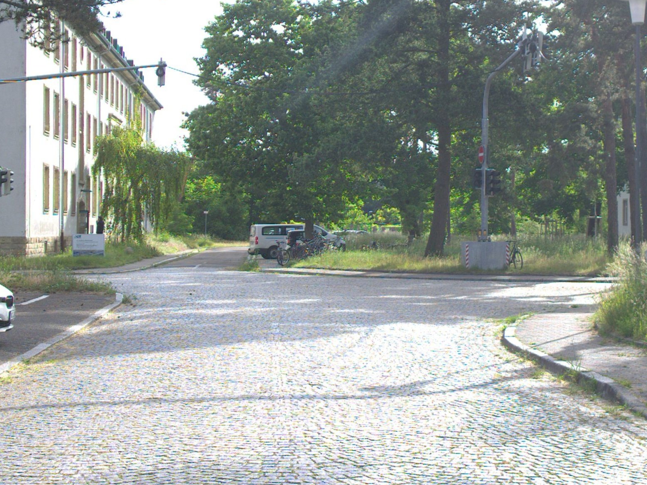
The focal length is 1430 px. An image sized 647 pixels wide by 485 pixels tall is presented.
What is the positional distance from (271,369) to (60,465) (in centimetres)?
644

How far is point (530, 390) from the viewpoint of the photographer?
1429cm

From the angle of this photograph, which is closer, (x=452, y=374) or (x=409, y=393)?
(x=409, y=393)

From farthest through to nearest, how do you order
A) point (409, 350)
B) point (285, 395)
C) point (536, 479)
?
point (409, 350) > point (285, 395) > point (536, 479)

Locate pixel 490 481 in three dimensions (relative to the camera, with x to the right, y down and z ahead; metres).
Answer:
(1.03, 1.46, 8.85)

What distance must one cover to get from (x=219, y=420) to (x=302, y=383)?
283cm

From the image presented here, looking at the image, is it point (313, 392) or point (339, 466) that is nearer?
point (339, 466)

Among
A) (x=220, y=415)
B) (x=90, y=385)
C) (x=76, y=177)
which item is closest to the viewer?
(x=220, y=415)

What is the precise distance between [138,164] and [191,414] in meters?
66.0

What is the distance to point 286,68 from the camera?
226ft

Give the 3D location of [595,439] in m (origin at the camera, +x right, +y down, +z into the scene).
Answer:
(2.06, 1.49, 10.88)

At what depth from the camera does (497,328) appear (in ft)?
77.7

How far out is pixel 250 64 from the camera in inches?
2695

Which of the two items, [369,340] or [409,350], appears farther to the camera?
[369,340]

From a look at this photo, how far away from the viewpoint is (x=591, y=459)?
9.82 metres

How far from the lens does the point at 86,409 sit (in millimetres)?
12399

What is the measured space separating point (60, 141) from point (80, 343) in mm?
44426

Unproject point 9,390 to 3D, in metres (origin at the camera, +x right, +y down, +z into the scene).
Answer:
(-3.17, 1.49, 14.43)

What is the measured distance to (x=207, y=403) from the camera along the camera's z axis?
12.7m

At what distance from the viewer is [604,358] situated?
1687 centimetres

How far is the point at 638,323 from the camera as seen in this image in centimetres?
1852

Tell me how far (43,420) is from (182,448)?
212 centimetres

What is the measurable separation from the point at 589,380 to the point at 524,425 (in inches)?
122
